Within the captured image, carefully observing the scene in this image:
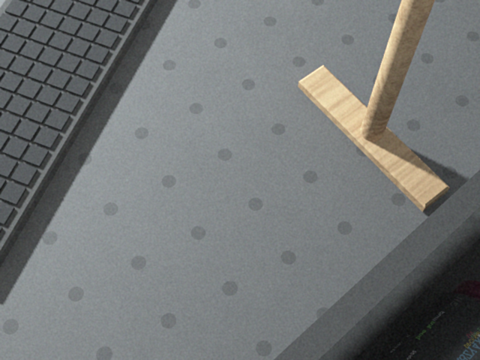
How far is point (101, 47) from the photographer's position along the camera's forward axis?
644 mm

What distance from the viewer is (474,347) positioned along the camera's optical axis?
0.454m

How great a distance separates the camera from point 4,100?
0.617 m

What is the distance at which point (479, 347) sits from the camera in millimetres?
454

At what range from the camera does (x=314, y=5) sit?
692 millimetres

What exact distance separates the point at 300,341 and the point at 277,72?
1.238 ft

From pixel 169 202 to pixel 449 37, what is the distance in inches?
12.42

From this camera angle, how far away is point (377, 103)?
0.560 meters

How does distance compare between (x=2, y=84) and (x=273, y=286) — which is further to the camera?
(x=2, y=84)

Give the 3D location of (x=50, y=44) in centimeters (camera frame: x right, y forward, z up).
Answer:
(-17.3, 64.5, 12.4)

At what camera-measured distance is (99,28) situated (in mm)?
654

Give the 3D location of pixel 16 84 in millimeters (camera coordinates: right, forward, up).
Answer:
(-198, 625, 85)

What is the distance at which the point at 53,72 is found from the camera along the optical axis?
0.631 metres

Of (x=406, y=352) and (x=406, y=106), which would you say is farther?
(x=406, y=106)

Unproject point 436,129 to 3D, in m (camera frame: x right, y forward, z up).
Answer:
(0.175, 0.630, 0.045)

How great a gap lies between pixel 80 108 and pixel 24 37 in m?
0.097

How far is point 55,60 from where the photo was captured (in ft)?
2.090

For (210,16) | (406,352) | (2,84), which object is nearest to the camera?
(406,352)

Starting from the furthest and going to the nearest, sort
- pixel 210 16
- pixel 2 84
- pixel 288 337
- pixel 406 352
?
pixel 210 16 > pixel 2 84 > pixel 288 337 > pixel 406 352

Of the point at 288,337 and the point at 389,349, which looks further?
the point at 288,337

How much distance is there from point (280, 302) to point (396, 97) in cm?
18.5

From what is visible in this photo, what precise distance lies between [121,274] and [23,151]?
0.137m

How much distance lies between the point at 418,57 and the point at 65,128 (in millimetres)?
332
